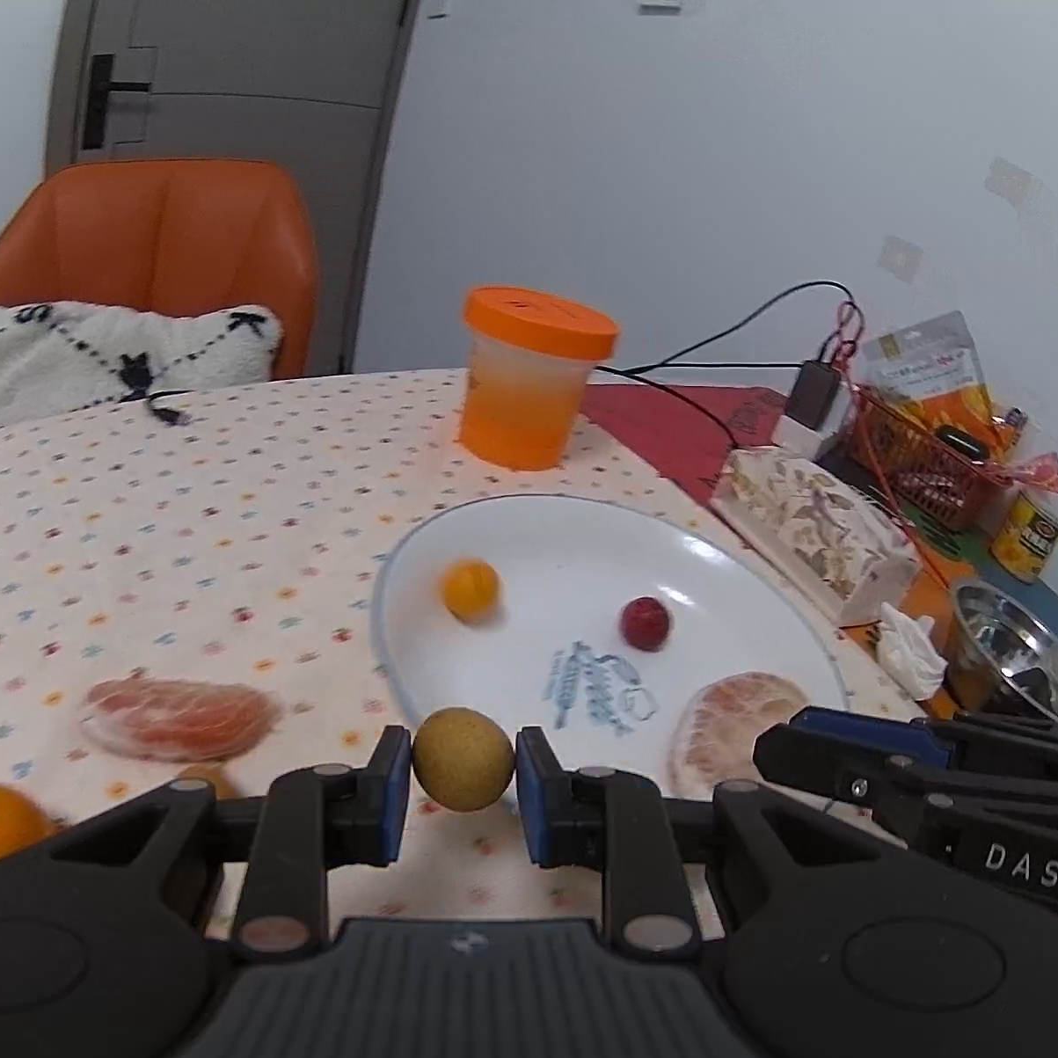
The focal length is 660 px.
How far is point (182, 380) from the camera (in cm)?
68.9
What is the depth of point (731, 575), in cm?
31.9
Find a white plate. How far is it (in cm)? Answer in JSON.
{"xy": [568, 558], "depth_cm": 32.9}
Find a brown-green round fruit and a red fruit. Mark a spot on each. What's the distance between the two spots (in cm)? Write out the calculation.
Brown-green round fruit: pixel (461, 747), depth ≈ 14.4 cm
Red fruit: pixel (646, 621), depth ≈ 29.5 cm
Gap across the image ≈ 8.7 cm
Depth gap = 29.5 − 14.4 = 15.1 cm
Straight-line distance = √(gap across the image² + depth gap²) = √(8.7² + 15.1²) = 17.4 cm
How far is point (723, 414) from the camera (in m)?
0.654
